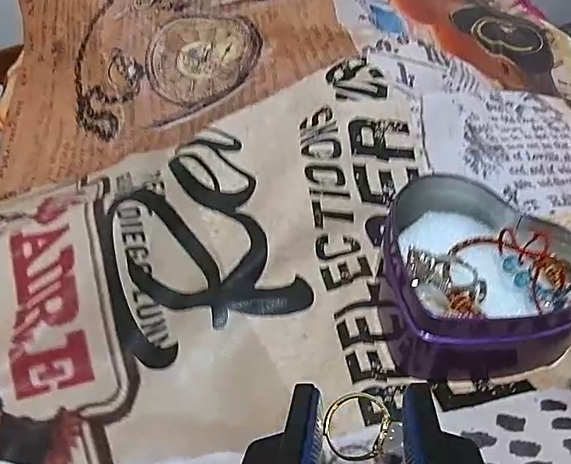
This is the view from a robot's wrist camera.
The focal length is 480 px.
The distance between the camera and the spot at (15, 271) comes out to 22.2 centimetres.
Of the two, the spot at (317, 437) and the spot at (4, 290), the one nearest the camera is the spot at (317, 437).
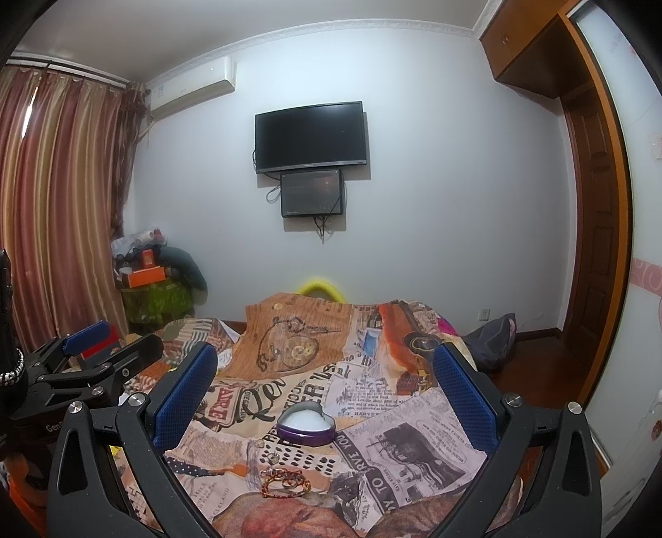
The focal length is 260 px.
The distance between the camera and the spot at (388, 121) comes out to 142.4 centimetres.
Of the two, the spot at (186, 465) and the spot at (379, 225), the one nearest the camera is the spot at (186, 465).
